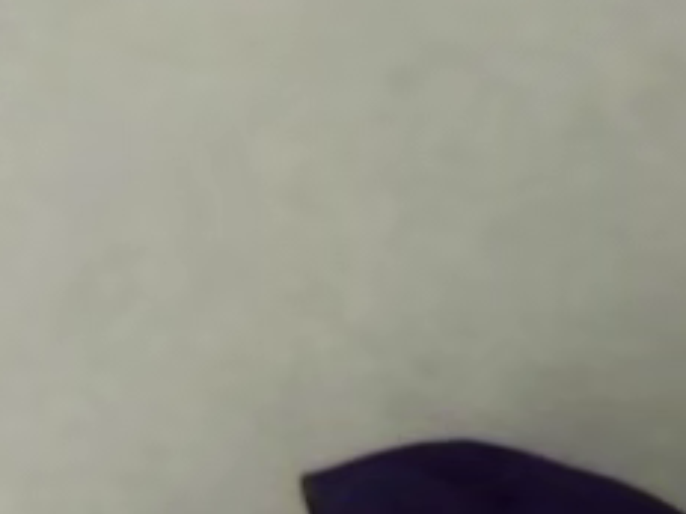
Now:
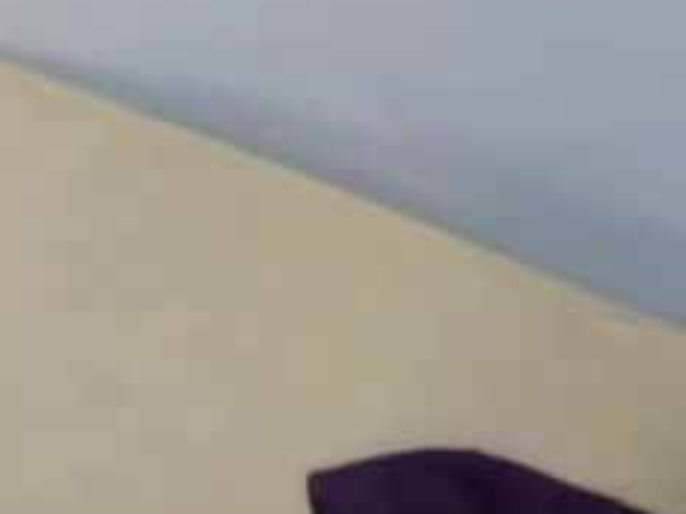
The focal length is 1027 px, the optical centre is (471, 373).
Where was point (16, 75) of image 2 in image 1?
out of view
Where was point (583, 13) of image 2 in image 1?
out of view
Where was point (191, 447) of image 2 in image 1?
out of view
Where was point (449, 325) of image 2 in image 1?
out of view
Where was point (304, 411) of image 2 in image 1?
out of view
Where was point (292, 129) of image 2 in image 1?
out of view
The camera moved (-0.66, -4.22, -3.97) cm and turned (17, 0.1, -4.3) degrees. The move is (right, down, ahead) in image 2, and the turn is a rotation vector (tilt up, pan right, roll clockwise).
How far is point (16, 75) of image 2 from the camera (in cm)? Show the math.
In image 1: out of view, so can't triangulate
Depth by eye ≈ 28.0 cm
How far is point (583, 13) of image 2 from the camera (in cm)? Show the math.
In image 1: out of view, so can't triangulate
Depth by eye ≈ 22.1 cm
